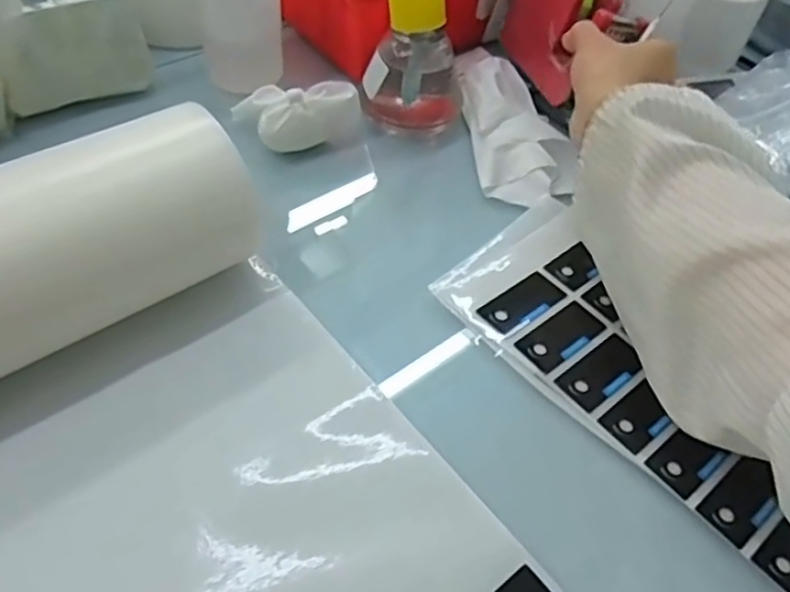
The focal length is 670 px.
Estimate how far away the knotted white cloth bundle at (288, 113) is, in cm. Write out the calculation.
Endpoints: (232, 117), (361, 109)
Real size ≈ 9.6 cm
Size in pixels = √((361 - 232)² + (117 - 109)²) = 129 px
Distance from the camera = focal length · real size / size in pixels = 670 · 9.6 / 129 = 49.9 cm
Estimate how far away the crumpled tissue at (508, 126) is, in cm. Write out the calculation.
Endpoints: (482, 47), (520, 206)
Real size ≈ 12.9 cm
Size in pixels = √((520 - 482)² + (206 - 47)²) = 163 px
Distance from the camera = focal length · real size / size in pixels = 670 · 12.9 / 163 = 53.0 cm
